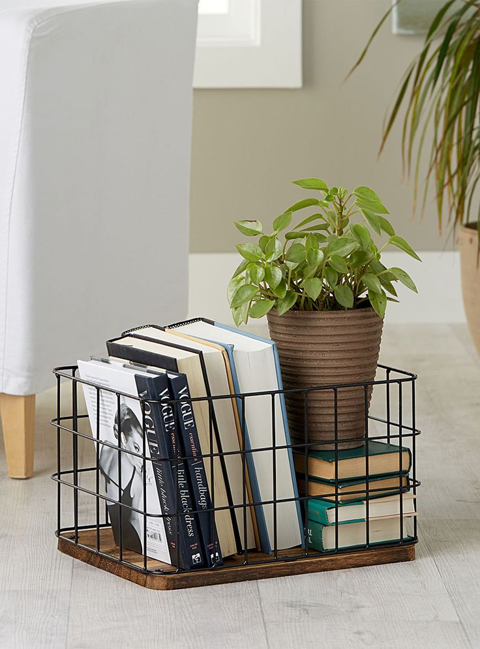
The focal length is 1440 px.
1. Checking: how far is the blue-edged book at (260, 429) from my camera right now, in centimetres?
150.1 centimetres
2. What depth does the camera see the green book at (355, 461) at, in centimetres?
152.1 centimetres
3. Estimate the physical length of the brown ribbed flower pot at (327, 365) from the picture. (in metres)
0.145 metres
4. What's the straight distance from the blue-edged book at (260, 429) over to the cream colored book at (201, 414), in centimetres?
6.6 centimetres
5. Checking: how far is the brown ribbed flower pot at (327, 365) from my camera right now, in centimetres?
151.6 centimetres
